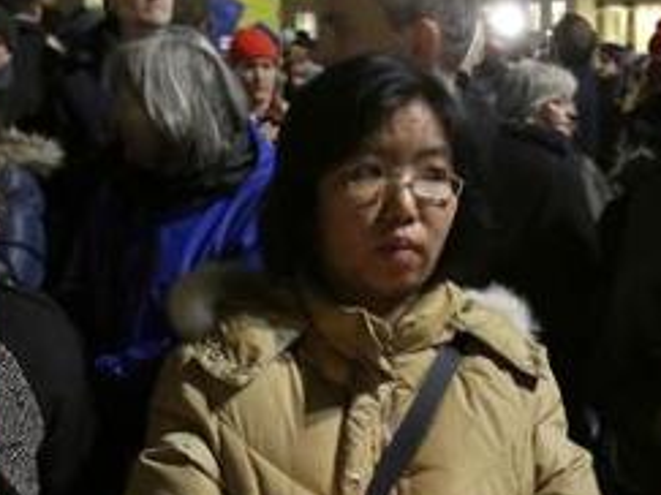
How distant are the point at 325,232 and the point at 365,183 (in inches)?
5.2

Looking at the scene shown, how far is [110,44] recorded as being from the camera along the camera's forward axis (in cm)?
569

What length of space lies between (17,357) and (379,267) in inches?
28.7

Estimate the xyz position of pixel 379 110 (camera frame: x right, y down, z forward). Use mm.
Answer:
(97, -265, 2017)

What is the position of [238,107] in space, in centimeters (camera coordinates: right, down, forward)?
(-27, -42, 321)

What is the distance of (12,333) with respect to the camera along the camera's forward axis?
2.18 m

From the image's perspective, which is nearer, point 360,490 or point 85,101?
point 360,490

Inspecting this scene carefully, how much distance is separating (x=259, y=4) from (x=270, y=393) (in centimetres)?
760

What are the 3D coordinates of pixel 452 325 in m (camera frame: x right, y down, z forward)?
(0.25, 0.15, 2.06)

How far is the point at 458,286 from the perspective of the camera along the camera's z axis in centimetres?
221

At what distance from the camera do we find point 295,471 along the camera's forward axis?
6.35 ft

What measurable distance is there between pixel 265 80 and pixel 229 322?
3918 mm

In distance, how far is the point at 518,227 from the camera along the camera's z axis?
116 inches

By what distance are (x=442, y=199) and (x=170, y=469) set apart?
710 mm

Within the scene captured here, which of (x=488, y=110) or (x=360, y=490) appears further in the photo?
(x=488, y=110)

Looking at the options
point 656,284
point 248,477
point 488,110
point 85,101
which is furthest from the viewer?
point 85,101

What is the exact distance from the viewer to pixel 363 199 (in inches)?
79.2

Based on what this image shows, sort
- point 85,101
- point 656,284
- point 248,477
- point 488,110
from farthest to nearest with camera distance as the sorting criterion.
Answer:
1. point 85,101
2. point 488,110
3. point 656,284
4. point 248,477

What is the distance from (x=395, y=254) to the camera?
6.62 feet

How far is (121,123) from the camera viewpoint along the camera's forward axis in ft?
10.6

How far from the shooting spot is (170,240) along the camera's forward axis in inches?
120

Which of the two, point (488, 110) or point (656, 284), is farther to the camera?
point (488, 110)

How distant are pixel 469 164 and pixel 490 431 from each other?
1.92 ft
